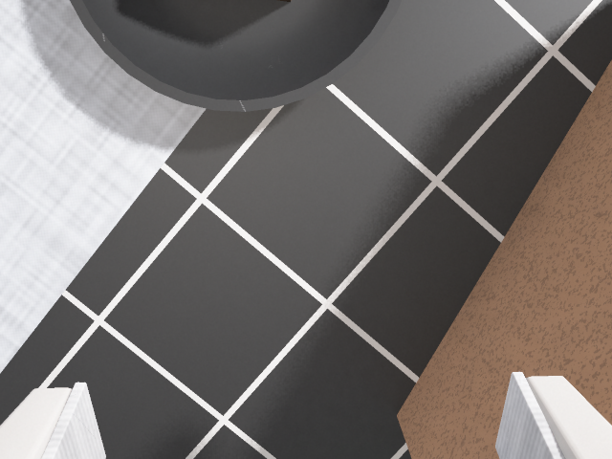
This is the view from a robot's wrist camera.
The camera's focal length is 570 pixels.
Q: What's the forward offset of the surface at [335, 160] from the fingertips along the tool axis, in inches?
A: 3.8
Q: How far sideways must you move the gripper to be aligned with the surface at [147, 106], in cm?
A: 4.6 to the left
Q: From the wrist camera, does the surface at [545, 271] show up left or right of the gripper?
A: right
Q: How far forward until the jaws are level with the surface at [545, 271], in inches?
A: 2.0
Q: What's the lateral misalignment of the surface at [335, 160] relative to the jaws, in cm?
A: 1.2 to the right
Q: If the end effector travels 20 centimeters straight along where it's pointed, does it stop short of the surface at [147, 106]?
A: no
